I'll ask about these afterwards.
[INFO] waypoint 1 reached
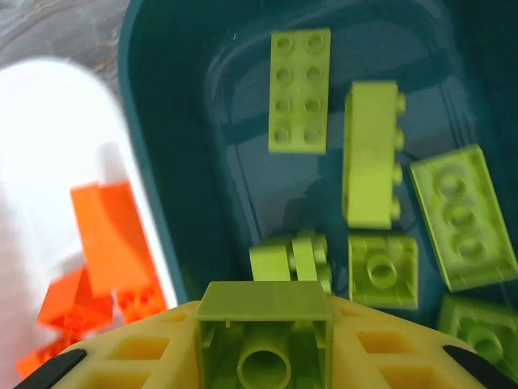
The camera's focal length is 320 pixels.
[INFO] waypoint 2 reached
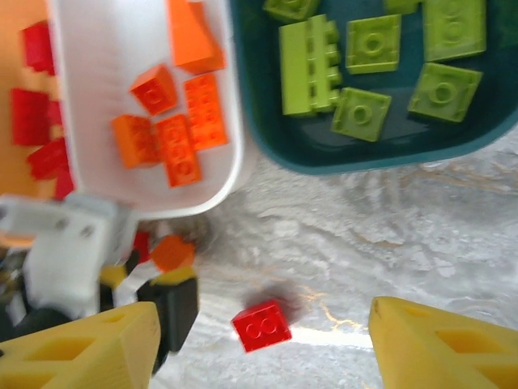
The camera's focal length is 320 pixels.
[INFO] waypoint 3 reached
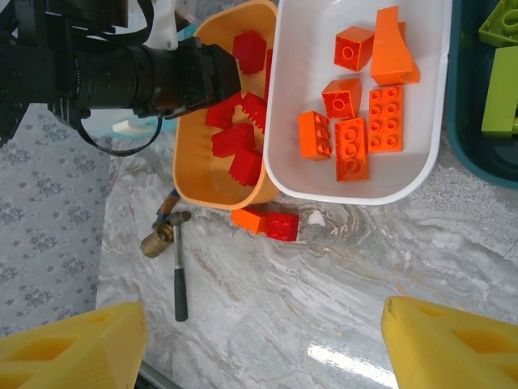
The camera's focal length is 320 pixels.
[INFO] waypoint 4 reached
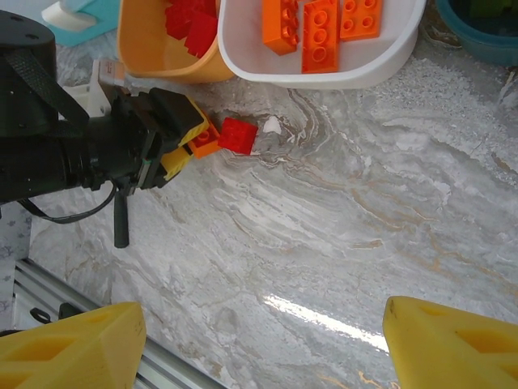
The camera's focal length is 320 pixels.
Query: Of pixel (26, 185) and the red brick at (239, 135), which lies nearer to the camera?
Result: pixel (26, 185)
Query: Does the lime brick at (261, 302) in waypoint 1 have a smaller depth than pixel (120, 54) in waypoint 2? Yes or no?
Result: yes
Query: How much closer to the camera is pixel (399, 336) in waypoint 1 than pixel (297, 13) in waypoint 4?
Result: 9.1 inches
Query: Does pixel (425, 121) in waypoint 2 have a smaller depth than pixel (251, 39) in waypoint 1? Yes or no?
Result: no
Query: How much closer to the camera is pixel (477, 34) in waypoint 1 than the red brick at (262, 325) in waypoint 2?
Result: 5.0 inches
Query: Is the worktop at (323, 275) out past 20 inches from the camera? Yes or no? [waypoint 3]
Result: no
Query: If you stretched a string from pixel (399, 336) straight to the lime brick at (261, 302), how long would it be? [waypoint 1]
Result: 1.3 inches
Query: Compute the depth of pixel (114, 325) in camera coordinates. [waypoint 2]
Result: 2.9 inches
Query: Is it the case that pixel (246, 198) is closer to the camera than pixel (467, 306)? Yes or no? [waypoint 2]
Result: no
